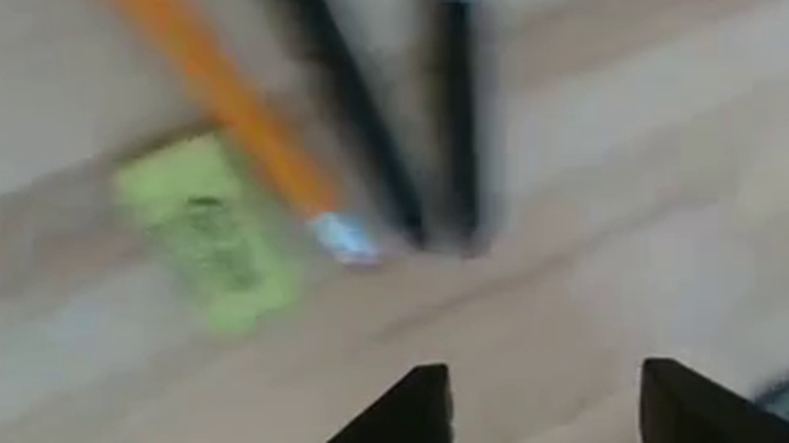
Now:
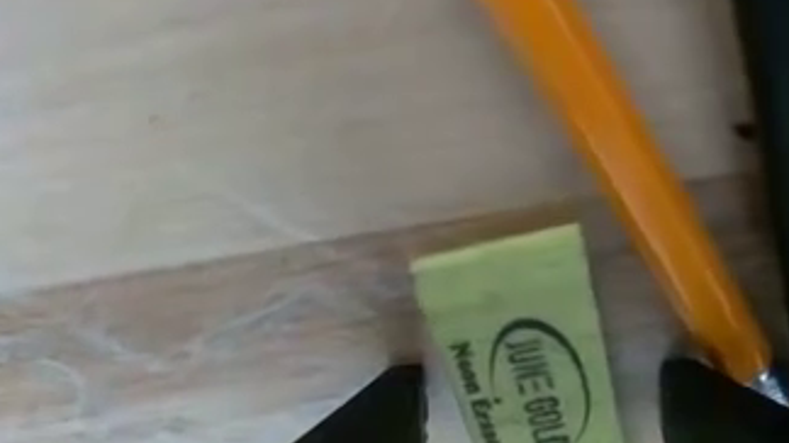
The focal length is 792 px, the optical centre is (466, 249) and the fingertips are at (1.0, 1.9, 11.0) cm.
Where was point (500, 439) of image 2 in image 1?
[205, 286]
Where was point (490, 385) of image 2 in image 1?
[187, 248]
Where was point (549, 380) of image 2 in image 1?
[222, 238]
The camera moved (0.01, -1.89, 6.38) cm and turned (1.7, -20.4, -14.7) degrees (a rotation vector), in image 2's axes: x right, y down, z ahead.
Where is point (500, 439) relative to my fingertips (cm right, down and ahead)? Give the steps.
Match in image 1: (205, 286)
Lens distortion: small
Corrected for the turn = (205, 286) rotated by (-1.7, 20.4, 14.7) degrees = (489, 278)
Shift in y = 278 - 439 = -161 px
Pixels from centre = 278 - 249 = 29 px
Depth = (focal length * move down - pixels from centre * move ahead) / shift = (792 * (-1.89) - 29 * 6.38) / (-161) = (-1496.88 - 185.02) / (-161) = -1681.9 / (-161) = 10.4 cm
Right of the camera = (x - centre x) * depth / focal length = (500 - 466) * 10.4 / 792 = 0.4 cm
Down from the camera = (y - centre y) * depth / focal length = (439 - 249) * 10.4 / 792 = 2.5 cm
From the fingertips = (right, down, depth) - fingertips = (0.4, 2.5, 10.4) - (1.0, 1.9, 11.0) = (-0.6, 0.6, -0.6) cm
Between the fingers? yes
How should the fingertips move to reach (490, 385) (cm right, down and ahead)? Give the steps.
Match in image 1: (187, 248)
Lens distortion: small
Corrected for the turn = (187, 248) rotated by (-1.7, 20.4, 14.7) degrees = (483, 239)
Shift in y = 239 - 385 = -146 px
Pixels from centre = 239 - 249 = -10 px
Depth = (focal length * move down - pixels from centre * move ahead) / shift = (792 * (-1.89) - (-10) * 6.38) / (-146) = (-1496.88 - (-63.8)) / (-146) = -1433.08 / (-146) = 9.8 cm
Right of the camera = (x - centre x) * depth / focal length = (490 - 466) * 9.8 / 792 = 0.3 cm
Down from the camera = (y - centre y) * depth / focal length = (385 - 249) * 9.8 / 792 = 1.7 cm
From the fingertips = (right, down, depth) - fingertips = (0.3, 1.7, 9.8) - (1.0, 1.9, 11.0) = (-0.7, -0.2, -1.2) cm
Between the fingers? yes
